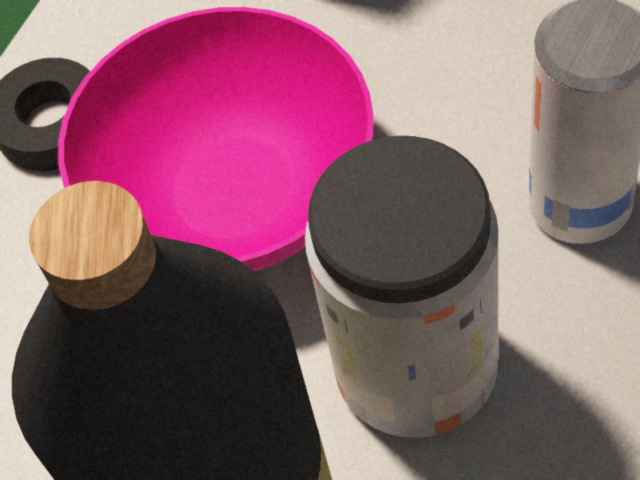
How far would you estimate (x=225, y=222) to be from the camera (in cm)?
71.4

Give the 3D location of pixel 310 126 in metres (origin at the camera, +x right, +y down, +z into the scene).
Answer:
(-0.005, -0.061, 0.729)

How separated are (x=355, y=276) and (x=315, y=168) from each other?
0.20 metres

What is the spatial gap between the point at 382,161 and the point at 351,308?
0.06 meters

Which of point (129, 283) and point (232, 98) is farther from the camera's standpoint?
point (232, 98)

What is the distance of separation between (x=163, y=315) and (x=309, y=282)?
12.93 inches

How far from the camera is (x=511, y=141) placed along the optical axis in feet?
2.38

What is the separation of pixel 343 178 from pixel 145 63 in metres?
0.22

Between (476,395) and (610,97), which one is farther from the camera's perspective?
(476,395)

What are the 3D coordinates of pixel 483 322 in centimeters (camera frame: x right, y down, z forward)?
(6.9, 3.5, 57.3)

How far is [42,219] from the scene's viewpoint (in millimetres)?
352

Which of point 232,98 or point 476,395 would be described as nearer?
point 476,395

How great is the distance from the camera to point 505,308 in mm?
674

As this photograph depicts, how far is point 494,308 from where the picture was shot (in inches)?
22.91

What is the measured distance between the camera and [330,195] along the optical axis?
54.6cm

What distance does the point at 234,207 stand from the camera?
718 mm

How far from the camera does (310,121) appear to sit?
2.394 feet
